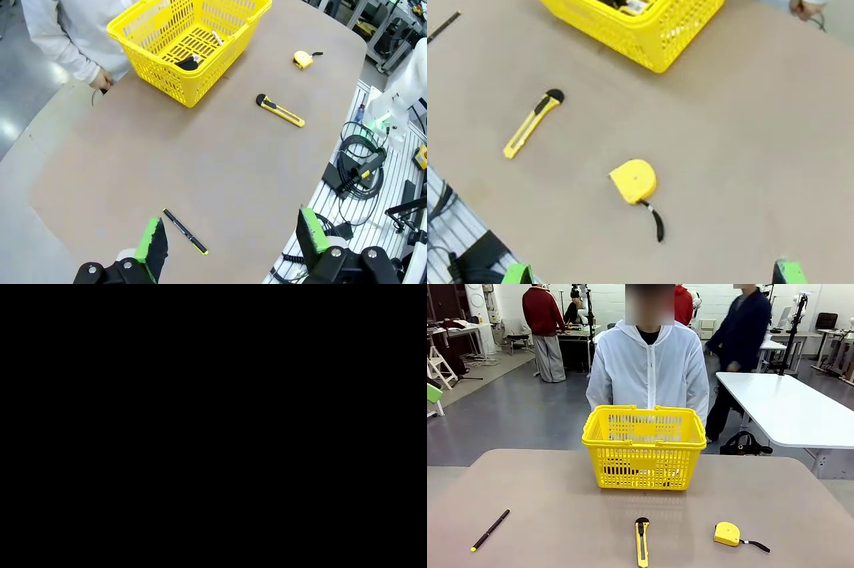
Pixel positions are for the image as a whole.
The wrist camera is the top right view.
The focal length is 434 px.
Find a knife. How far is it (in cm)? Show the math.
Pixel: (532, 122)
Edges: (503, 155), (560, 90)
Apparent span = √((560 − 503)² + (155 − 90)²) = 86 px
Real span ≈ 14.6 cm
Depth = focal length × real span ÷ apparent span = 434 × 14.6 ÷ 86 = 73.7 cm
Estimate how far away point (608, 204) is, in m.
0.64
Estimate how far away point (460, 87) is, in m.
0.80
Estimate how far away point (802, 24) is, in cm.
69.8
